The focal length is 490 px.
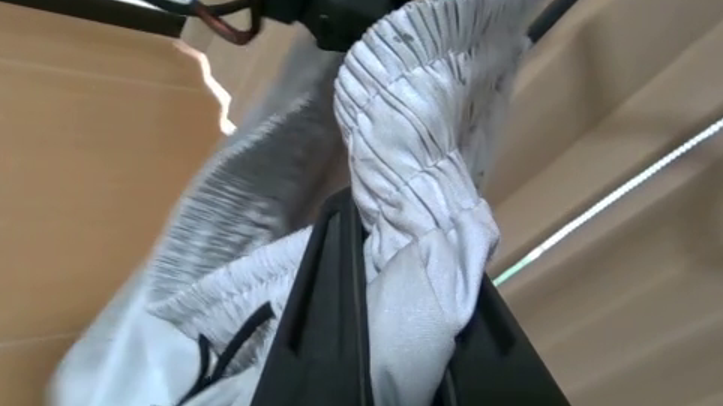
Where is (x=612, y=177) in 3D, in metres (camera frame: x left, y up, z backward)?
(-0.323, 0.032, -0.637)

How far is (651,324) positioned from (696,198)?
0.17m

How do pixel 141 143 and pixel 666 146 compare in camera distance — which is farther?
pixel 141 143

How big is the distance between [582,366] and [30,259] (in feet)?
3.51

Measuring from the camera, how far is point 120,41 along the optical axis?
4.922 ft

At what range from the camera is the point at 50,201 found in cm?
109.5

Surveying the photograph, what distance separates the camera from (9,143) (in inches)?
44.75

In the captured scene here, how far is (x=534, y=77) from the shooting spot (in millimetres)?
687

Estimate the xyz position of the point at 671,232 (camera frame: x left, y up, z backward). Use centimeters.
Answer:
(-37.3, -3.7, -59.3)

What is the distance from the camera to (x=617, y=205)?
0.64 m

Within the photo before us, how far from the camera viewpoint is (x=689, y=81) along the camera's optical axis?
1.865 feet

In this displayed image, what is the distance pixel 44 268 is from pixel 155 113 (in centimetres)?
56.1

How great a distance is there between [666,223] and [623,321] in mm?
139

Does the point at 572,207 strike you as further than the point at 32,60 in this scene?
No

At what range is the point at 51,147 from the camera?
46.32 inches

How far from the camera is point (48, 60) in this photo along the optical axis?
1329mm

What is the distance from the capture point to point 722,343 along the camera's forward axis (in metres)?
0.56

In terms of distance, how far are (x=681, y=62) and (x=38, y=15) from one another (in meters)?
1.60

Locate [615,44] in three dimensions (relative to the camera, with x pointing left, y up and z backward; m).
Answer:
(-0.306, 0.191, -0.603)

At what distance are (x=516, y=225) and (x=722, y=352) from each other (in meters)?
0.29

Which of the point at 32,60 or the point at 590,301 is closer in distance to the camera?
the point at 590,301
